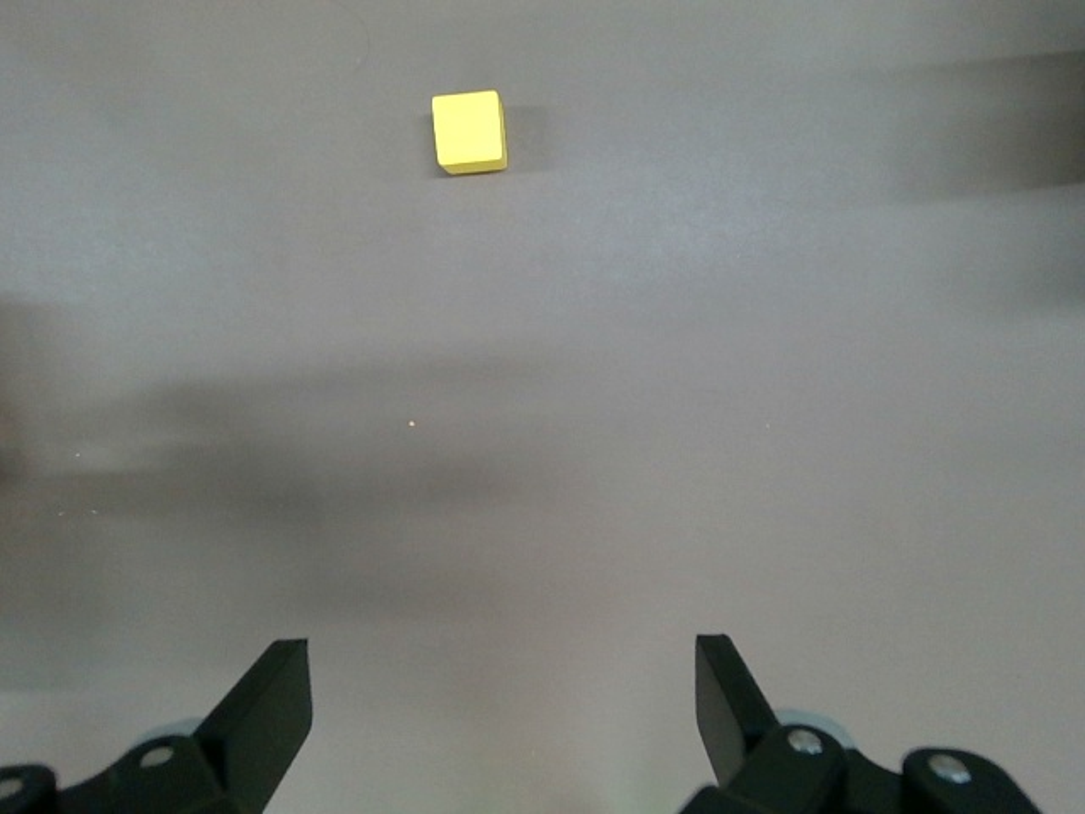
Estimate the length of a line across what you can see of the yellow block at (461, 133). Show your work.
Actual size: about 5.2 cm
Edges: (435, 136), (504, 130)
Size in the image = sqrt((504 - 435)^2 + (136 - 130)^2) = 69 px
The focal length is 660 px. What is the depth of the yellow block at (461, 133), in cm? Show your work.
Depth = focal length * actual size / size in the image = 660 * 5.2 / 69 = 49.7 cm
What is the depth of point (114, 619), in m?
0.631
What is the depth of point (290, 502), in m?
0.602
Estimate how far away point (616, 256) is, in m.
0.550
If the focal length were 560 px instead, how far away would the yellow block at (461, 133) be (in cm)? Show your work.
Depth = focal length * actual size / size in the image = 560 * 5.2 / 69 = 42.2 cm
